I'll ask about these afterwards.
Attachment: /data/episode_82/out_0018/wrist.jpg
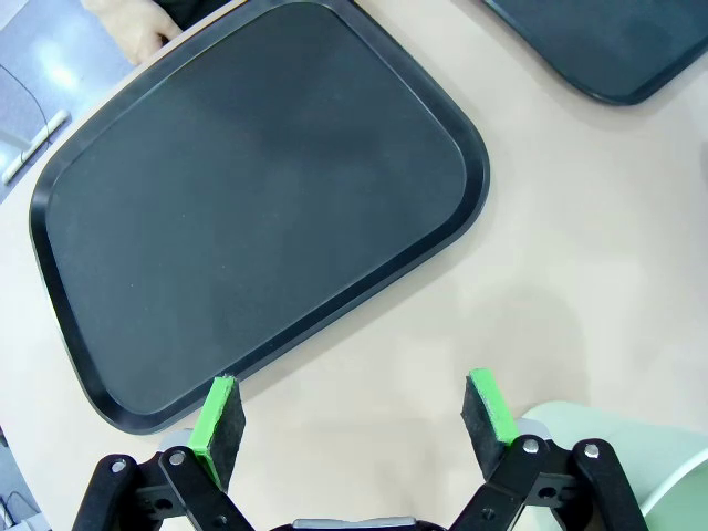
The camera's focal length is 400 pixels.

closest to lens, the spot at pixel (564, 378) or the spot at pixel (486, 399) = the spot at pixel (486, 399)
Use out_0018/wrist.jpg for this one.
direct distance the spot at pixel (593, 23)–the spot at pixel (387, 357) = 33.2 cm
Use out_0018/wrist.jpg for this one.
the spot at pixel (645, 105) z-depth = 24.8 cm
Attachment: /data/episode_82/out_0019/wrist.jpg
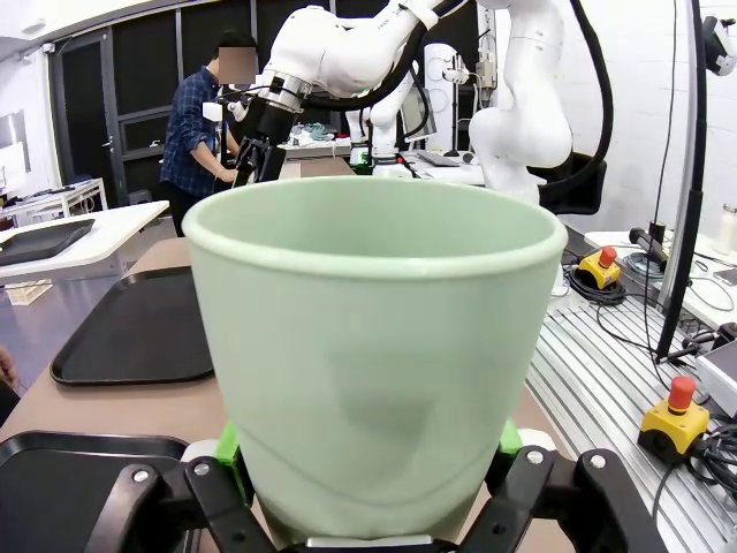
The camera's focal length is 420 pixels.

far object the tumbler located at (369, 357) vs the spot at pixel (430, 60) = the spot at pixel (430, 60)
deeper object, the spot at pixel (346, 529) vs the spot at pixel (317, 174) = the spot at pixel (317, 174)
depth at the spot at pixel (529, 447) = 10.0 cm
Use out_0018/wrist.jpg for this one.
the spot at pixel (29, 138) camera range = 139.3 cm
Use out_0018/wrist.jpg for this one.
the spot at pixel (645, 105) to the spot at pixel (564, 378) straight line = 23.2 cm
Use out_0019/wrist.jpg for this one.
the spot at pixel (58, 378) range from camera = 39.4 cm
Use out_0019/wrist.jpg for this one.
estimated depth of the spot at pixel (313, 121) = 435.4 cm
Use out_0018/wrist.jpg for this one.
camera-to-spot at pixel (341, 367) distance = 25.1 cm
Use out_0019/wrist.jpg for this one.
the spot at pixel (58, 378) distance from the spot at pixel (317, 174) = 184.5 cm
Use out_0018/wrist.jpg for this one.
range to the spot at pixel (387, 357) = 24.9 cm
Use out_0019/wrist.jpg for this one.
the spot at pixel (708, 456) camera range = 37.9 cm
